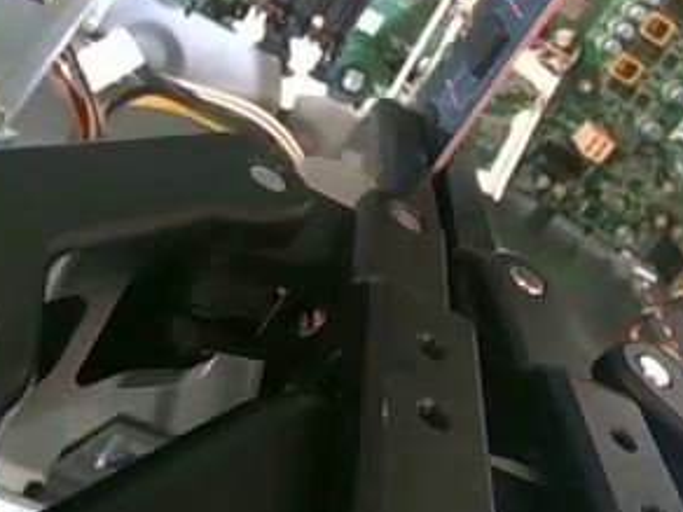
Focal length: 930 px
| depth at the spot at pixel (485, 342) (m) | 0.110 |
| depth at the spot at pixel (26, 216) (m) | 0.084 |
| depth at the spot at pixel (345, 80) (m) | 0.336 |
